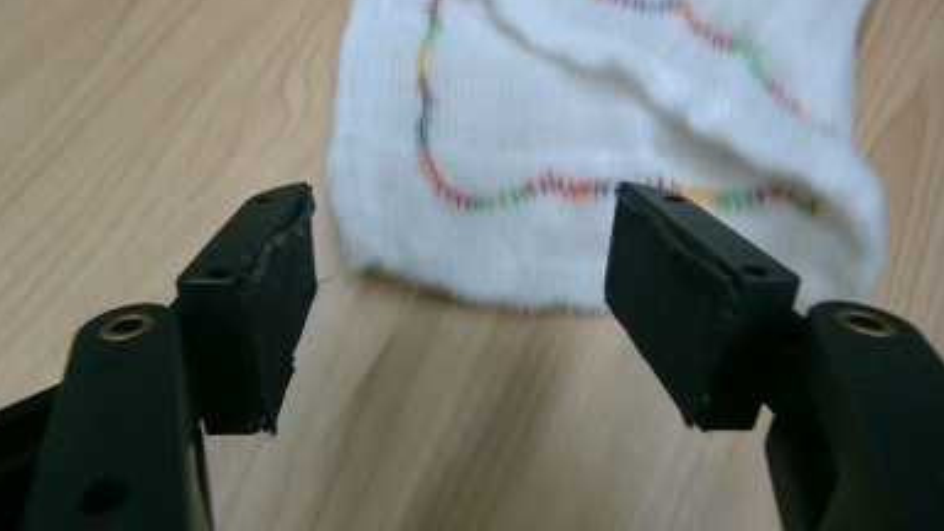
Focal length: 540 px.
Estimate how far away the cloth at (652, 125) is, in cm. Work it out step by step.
Real span ≈ 14.4 cm
Edge pixels: (335, 125), (851, 125)
Span in pixels = 851 − 335 = 516 px
Distance from the camera = focal length × real span / span in pixels = 540 × 14.4 / 516 = 15.1 cm
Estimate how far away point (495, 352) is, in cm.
12.6
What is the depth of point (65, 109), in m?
0.161
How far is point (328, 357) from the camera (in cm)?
12.7
